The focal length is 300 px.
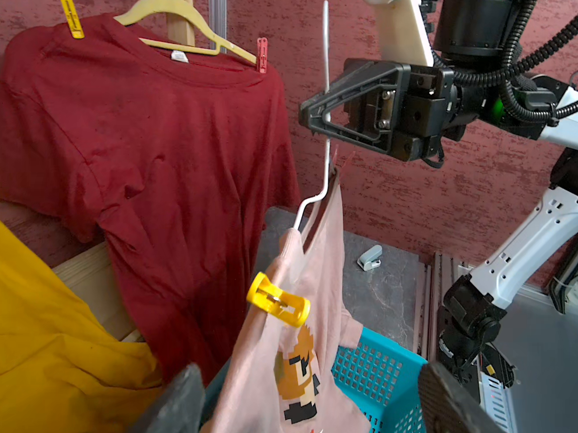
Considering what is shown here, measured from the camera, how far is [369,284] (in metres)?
0.706

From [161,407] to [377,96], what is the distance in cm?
22.3

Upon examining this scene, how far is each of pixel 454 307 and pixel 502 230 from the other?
1.226 ft

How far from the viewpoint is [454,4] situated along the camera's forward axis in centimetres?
24.4

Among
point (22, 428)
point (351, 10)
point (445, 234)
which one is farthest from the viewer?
point (445, 234)

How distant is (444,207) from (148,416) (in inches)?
32.90

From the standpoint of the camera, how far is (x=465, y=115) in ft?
0.881

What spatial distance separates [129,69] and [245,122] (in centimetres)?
20.0

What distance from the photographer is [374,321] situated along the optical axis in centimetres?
61.7

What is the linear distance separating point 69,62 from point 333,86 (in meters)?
0.424

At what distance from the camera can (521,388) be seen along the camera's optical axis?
515mm

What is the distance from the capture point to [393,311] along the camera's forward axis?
64.3 centimetres

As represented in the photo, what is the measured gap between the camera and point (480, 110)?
10.97 inches

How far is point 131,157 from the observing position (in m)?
0.519

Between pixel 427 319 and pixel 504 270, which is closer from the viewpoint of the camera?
pixel 504 270

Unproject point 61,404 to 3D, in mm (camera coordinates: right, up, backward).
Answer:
(-276, -216, -395)

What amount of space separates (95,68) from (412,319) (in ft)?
2.327

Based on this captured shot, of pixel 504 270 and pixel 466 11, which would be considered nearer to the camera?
pixel 466 11

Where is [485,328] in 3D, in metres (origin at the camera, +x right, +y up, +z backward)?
(0.316, -0.168, -0.459)

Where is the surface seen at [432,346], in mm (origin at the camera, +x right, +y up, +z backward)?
(288, -241, -577)

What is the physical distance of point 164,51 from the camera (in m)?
0.495

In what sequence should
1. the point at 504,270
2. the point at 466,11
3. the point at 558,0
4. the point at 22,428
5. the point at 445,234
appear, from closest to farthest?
the point at 466,11 < the point at 22,428 < the point at 504,270 < the point at 558,0 < the point at 445,234
